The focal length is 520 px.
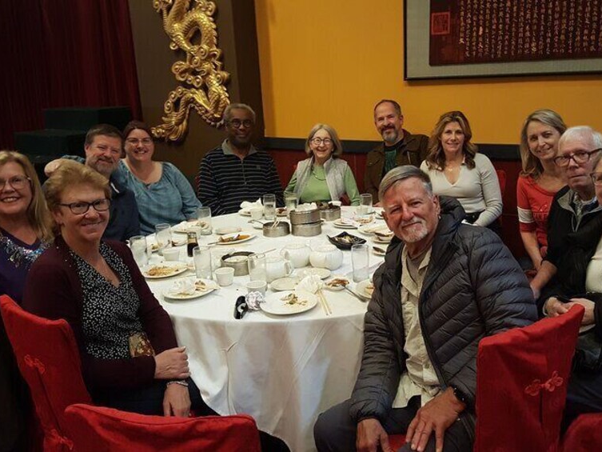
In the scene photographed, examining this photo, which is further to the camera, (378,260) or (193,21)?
(193,21)

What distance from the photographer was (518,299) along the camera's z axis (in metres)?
1.47

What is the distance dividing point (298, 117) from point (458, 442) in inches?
139

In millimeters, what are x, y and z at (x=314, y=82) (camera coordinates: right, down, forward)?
(117, -1232, 4417)

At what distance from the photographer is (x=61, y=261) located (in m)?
1.60

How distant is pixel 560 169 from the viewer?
2311 mm

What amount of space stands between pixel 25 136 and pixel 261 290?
4328mm

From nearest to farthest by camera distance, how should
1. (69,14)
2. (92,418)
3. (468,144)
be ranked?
(92,418) → (468,144) → (69,14)

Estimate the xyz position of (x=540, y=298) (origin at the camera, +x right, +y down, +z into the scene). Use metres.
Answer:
(0.93, 0.28, 2.00)

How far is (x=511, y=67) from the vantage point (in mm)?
3488

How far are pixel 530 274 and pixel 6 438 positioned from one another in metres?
2.40

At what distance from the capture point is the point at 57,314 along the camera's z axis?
61.2 inches

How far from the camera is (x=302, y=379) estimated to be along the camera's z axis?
170cm

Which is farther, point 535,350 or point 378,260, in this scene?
point 378,260

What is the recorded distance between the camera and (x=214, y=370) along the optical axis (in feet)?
5.82

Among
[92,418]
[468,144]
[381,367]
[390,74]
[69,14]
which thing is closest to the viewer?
[92,418]

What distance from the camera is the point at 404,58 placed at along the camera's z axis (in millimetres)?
3878

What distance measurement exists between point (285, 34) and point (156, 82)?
1.35 m

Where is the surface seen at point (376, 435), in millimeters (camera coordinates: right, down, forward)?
(219, 610, 1499)

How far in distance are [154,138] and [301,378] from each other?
12.9 ft

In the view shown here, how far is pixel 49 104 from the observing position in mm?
6394

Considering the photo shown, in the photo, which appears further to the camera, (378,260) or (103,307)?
(378,260)

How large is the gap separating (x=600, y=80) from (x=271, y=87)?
2603 mm
